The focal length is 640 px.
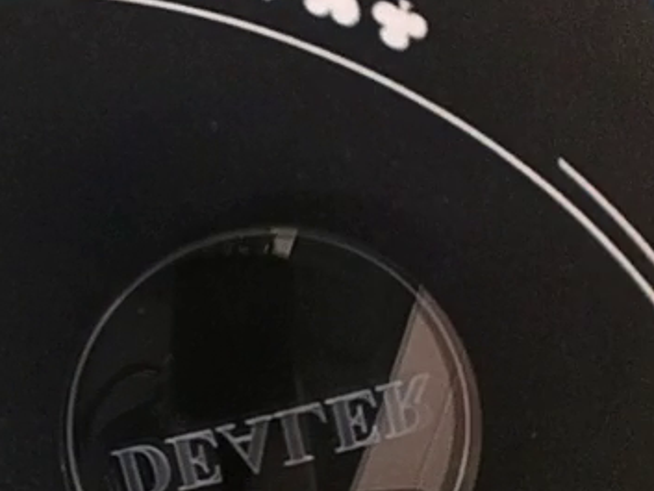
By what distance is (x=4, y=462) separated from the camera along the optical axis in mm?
86

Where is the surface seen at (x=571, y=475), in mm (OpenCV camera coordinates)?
(43, 38, 99)

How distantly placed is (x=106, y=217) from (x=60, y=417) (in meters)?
0.031

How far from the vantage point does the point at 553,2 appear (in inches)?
4.27

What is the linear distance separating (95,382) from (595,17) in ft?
0.357

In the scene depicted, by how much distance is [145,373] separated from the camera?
91mm

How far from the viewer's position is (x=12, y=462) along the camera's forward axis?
0.283 ft

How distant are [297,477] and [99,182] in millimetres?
54

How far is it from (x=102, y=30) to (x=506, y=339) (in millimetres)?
82

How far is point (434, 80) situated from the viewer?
0.337ft

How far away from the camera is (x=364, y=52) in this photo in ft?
0.332

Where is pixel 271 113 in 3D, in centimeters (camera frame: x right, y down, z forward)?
(-0.8, -2.0, 9.8)

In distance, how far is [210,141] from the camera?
0.096m

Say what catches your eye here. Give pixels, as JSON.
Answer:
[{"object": "clear DEALER disc", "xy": [273, 419]}]

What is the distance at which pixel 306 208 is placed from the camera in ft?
0.319
